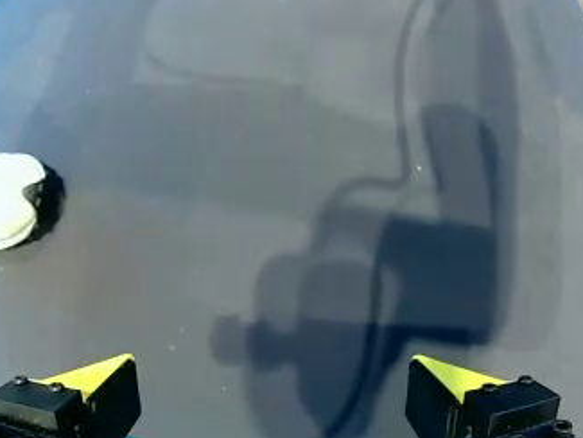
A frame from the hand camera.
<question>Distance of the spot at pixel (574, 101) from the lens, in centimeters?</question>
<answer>In this image, the depth of the spot at pixel (574, 101) is roughly 33.7 centimeters.</answer>
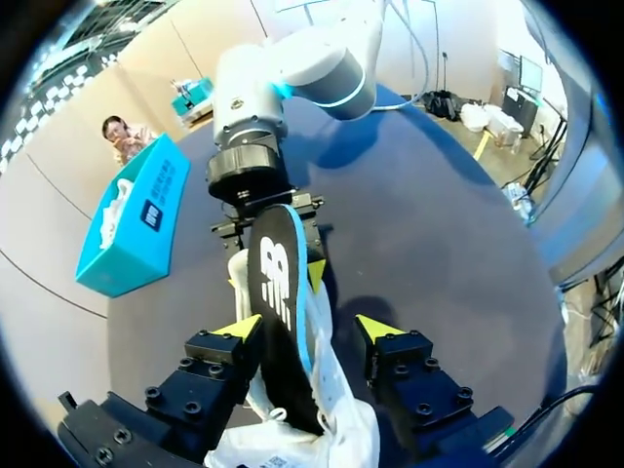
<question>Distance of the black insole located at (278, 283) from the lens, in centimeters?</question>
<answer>In this image, the depth of the black insole located at (278, 283) is roughly 11.6 centimeters.</answer>
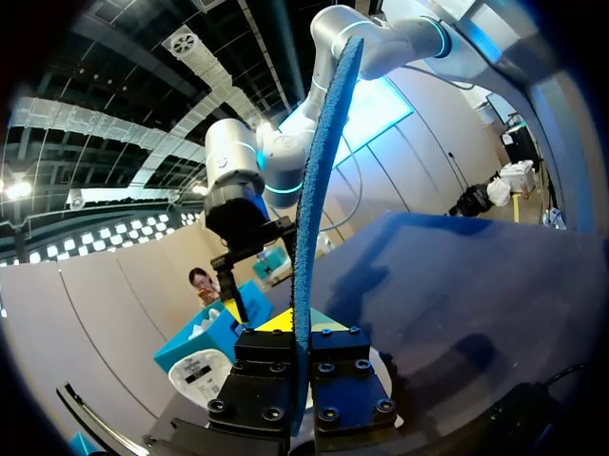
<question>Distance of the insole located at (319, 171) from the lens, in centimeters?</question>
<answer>In this image, the depth of the insole located at (319, 171) is roughly 6.6 centimeters.</answer>
